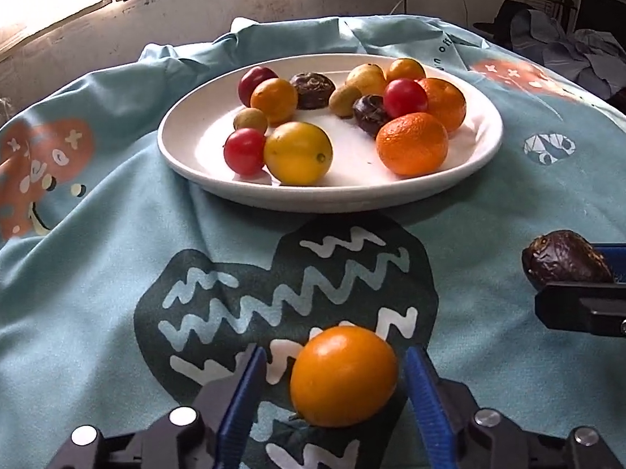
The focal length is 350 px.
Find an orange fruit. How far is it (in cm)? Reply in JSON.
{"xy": [344, 377], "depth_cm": 11.1}
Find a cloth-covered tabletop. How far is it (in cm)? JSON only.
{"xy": [52, 299], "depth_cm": 15.6}
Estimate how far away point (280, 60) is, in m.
0.316
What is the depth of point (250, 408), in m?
0.094
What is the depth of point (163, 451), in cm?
6.0
